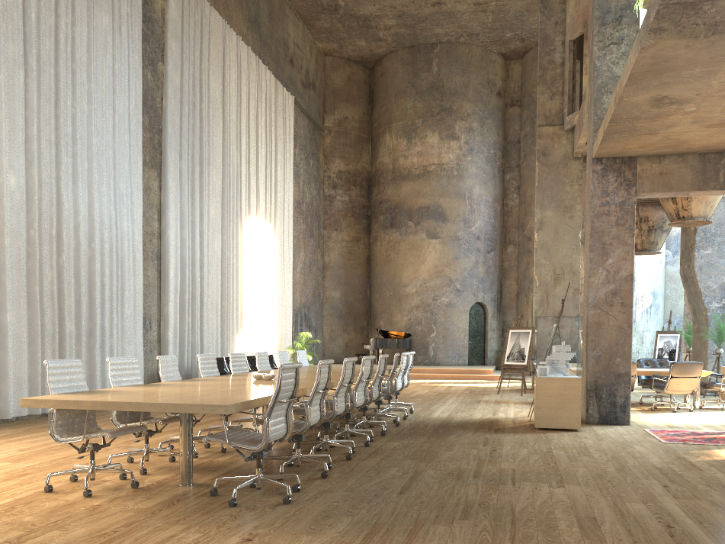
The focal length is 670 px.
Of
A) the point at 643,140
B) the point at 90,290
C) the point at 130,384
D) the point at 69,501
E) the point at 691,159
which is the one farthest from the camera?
the point at 90,290

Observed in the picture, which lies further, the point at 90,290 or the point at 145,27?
the point at 145,27

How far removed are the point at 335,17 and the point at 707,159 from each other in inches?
624

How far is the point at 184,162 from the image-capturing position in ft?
47.2

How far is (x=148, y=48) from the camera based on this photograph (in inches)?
535

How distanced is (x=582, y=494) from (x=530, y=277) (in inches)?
773

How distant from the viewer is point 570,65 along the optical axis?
17.0 m

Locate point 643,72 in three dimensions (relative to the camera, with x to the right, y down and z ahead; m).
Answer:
(2.76, -1.94, 6.94)

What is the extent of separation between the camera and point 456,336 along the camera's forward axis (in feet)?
77.6

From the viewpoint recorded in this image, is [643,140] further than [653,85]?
Yes

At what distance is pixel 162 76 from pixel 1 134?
5.20 meters

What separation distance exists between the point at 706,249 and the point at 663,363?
3.61 m

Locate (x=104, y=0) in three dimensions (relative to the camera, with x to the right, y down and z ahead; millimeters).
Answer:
(-4302, -4473, 11954)

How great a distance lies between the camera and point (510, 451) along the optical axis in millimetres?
7119

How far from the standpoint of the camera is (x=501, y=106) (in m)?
25.5

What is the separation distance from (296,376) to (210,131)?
38.3ft

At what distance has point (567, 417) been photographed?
883 cm

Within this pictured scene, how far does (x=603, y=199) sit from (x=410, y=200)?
14.7m

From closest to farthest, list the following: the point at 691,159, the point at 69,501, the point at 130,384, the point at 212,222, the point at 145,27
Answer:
the point at 69,501 → the point at 130,384 → the point at 691,159 → the point at 145,27 → the point at 212,222

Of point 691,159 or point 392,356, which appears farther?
point 392,356

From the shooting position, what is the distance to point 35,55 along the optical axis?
10049 mm

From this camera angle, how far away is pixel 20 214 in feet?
31.4

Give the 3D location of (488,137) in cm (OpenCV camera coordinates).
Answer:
(448, -471, 2484)
